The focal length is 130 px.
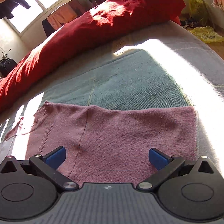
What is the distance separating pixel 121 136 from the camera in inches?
7.44

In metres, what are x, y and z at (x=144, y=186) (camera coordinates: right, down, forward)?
(0.016, 0.036, 0.054)

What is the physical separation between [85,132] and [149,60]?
214 mm

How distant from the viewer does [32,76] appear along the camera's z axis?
542 millimetres

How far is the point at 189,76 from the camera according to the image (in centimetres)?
20.2

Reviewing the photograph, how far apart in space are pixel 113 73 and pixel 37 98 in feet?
1.14

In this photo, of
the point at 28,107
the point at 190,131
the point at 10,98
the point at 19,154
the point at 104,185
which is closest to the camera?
the point at 104,185

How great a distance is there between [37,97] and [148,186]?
1.765 ft

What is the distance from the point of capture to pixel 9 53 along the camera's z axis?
1.57 meters

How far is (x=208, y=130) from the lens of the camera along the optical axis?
0.436 feet

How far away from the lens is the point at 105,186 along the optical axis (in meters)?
0.05

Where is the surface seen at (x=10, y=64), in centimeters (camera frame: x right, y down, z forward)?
(-159.5, -78.3, 145.4)

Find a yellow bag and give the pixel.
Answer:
(205,33)

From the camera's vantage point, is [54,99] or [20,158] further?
[54,99]

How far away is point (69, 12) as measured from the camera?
1.15 metres

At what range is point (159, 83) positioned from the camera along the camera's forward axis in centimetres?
22.1

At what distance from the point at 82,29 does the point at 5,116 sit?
77.4 cm

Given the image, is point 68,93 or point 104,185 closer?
point 104,185

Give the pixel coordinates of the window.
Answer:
[25, 10]

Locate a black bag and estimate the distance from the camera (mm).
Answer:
(7, 66), 1399 mm
